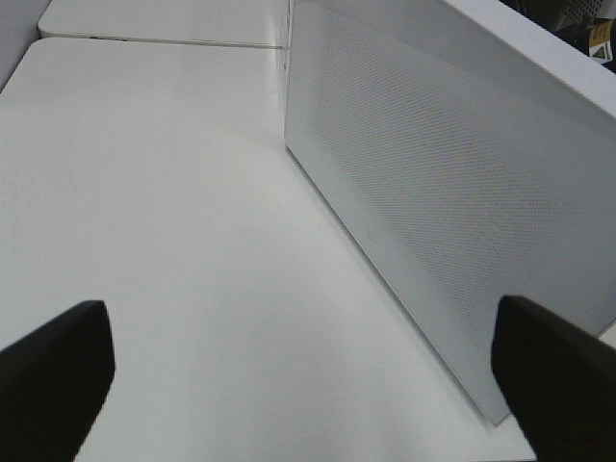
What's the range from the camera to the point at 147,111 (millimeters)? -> 560mm
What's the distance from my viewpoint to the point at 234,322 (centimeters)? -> 38.7cm
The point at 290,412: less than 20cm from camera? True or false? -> false
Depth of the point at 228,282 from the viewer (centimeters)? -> 41.3cm
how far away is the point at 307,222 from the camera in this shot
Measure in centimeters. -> 46.4cm
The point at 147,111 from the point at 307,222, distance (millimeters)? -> 247mm
